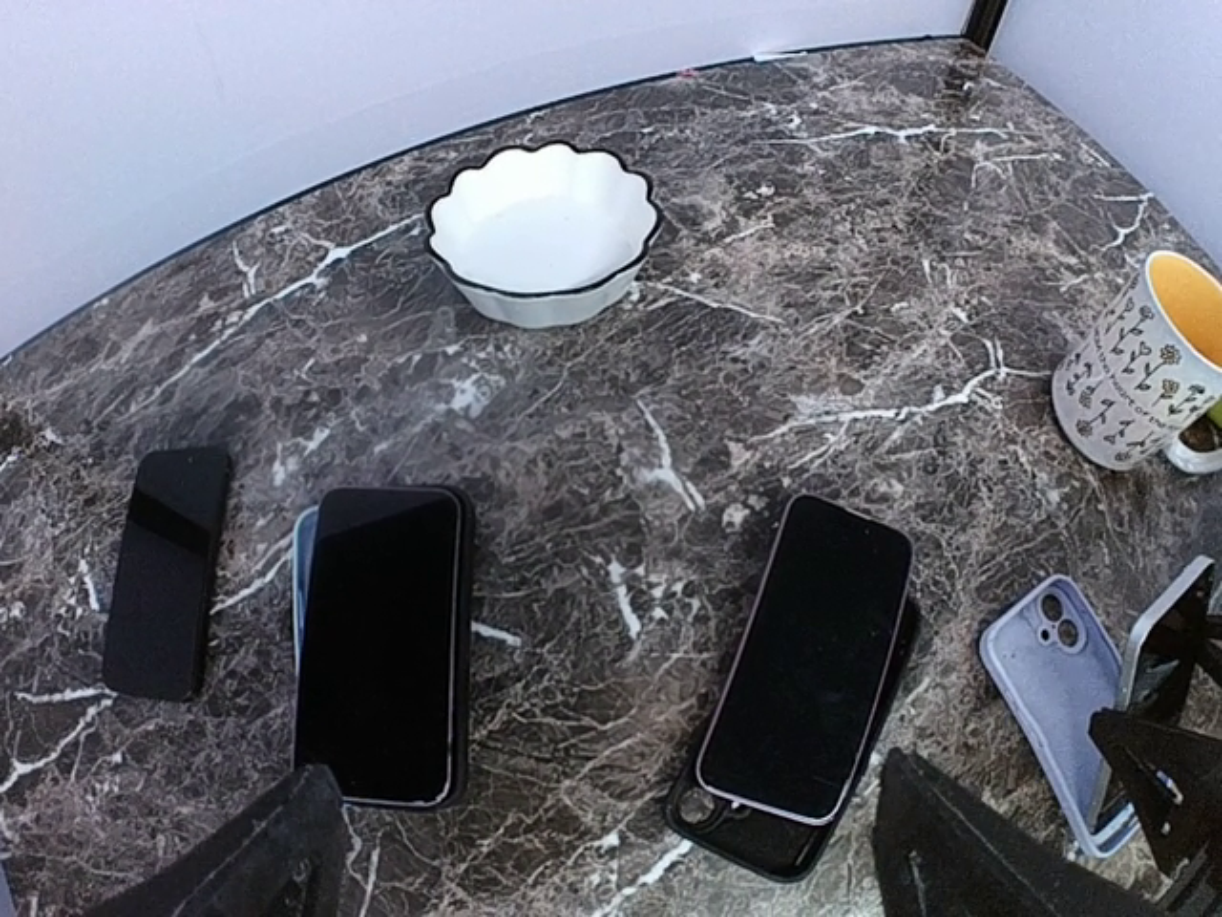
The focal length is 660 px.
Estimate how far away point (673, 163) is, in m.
0.453
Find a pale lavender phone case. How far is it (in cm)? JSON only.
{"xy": [1054, 677], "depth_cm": 27.6}
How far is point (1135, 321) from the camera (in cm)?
26.2
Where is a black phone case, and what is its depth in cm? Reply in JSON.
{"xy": [770, 845], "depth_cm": 24.8}
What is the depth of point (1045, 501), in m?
0.324
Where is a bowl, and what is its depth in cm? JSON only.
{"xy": [541, 234], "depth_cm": 40.6}
